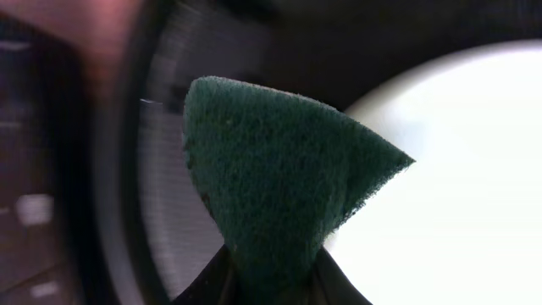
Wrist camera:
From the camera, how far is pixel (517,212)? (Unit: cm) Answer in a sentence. Seen from the camera, pixel (517,212) lies at a depth of 11.7 centimeters.
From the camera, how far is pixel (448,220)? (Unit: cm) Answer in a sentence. Seen from the camera, pixel (448,220) lies at a depth of 12.2 centimeters.
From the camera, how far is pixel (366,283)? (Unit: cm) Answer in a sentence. Seen from the camera, pixel (366,283) lies at a depth of 13.3 centimeters.
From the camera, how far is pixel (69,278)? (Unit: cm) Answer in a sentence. Seen from the camera, pixel (69,278) lies at a depth of 17.2 centimeters.
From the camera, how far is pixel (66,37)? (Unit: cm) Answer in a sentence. Seen from the camera, pixel (66,37) lies at a depth of 14.9 centimeters.
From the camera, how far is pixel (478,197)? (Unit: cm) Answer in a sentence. Seen from the camera, pixel (478,197) lies at a depth of 11.9 centimeters.
